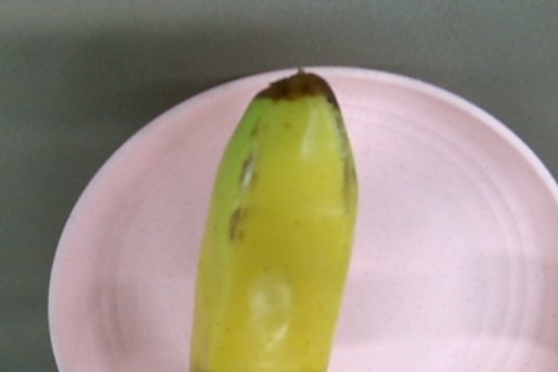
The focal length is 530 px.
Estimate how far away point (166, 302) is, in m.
0.207
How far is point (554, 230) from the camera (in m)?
0.185
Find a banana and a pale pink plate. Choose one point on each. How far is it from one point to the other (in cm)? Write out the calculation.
Banana: at (281, 211), depth ≈ 11.3 cm
Pale pink plate: at (463, 312), depth ≈ 21.2 cm
Gap in the image plane ≈ 8.2 cm
Depth gap = 21.2 − 11.3 = 9.9 cm
Total distance = √(gap in the image plane² + depth gap²) = √(8.2² + 9.9²) = 12.9 cm
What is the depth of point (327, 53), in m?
0.180
